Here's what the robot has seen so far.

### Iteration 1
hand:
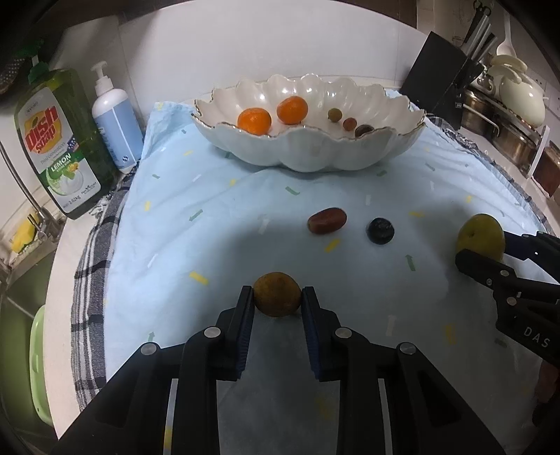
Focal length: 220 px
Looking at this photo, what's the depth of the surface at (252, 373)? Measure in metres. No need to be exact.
0.10
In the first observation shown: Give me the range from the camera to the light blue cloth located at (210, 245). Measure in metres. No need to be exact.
0.16
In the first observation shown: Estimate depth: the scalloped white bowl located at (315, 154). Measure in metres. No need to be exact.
0.16

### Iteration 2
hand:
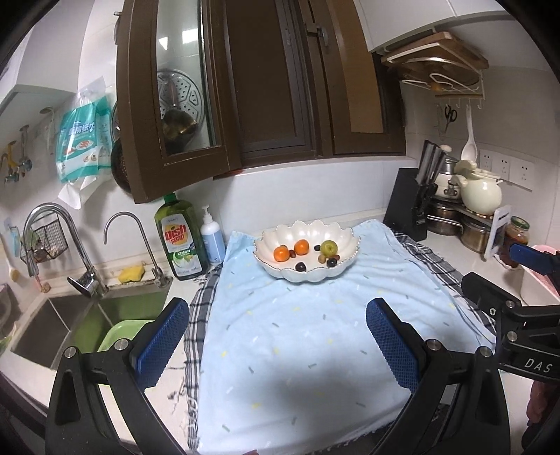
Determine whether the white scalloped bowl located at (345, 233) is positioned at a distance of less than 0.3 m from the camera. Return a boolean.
false
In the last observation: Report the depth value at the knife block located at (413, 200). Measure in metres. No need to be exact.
0.55
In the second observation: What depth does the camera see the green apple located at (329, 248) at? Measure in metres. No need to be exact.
0.57
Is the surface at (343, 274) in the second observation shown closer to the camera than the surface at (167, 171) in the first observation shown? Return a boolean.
false
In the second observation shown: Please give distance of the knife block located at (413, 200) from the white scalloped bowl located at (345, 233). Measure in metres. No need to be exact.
0.24
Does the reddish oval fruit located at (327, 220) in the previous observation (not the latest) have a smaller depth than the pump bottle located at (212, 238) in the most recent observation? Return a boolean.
true
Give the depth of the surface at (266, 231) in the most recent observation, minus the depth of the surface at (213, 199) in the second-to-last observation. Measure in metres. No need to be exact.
0.45
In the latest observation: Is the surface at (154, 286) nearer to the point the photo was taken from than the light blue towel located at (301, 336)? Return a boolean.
false
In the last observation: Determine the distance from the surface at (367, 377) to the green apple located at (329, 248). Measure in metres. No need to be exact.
0.36
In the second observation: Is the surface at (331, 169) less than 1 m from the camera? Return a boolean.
true
